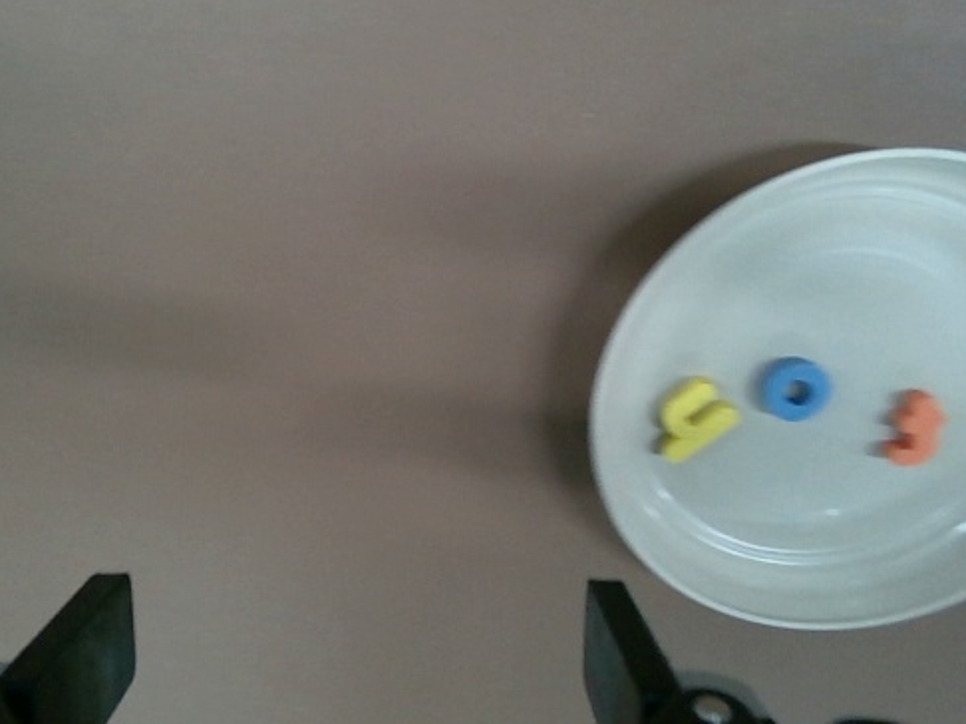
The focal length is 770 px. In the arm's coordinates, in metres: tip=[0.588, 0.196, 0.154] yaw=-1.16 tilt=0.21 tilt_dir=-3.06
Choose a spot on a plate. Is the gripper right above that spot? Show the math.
Plate: at (891, 267)
Going straight down, the gripper lands at: (412, 343)
Offset right in the picture ~ 0.180 m
Offset up in the picture ~ 0.034 m
Picture right, in the arm's axes = (cos(yaw), sin(yaw)) = (cos(-1.16), sin(-1.16)) = (0.399, -0.917)
Picture up, in the arm's axes = (-sin(yaw), cos(yaw)) = (0.917, 0.399)
Move = offset right * picture right + offset up * picture up = 0.180 * (0.399, -0.917) + 0.034 * (0.917, 0.399) = (0.103, -0.151) m
New position = tip + move = (0.588, 0.196) + (0.103, -0.151) = (0.691, 0.045) m
Length of the move = sqrt(0.103**2 + (-0.151)**2) = 0.183 m
Lined up (within 0.02 m)? 0.183 >= 0.02, so no
